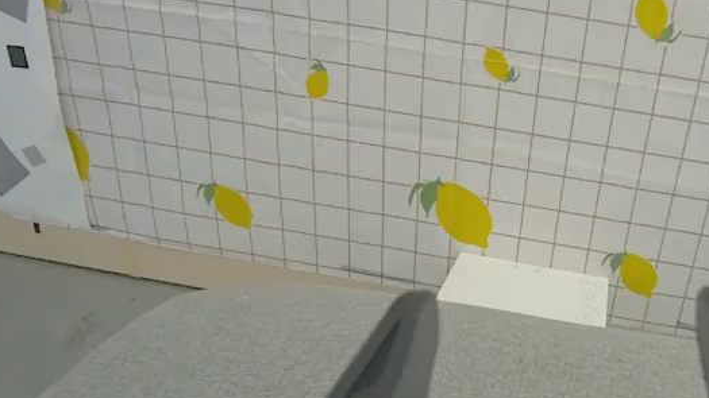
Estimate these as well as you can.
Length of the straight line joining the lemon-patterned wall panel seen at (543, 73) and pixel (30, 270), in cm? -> About 89.9 centimeters
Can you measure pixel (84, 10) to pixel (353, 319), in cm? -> About 75.2 centimeters
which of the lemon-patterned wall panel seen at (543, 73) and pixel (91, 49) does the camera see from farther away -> Pixel (91, 49)
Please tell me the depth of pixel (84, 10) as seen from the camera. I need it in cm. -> About 102.2 centimeters
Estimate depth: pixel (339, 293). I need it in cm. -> About 47.9 centimeters
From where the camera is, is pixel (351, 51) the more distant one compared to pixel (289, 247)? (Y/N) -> N
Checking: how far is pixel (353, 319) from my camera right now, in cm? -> About 43.7 centimeters
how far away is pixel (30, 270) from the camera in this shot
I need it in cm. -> About 123.9 centimeters
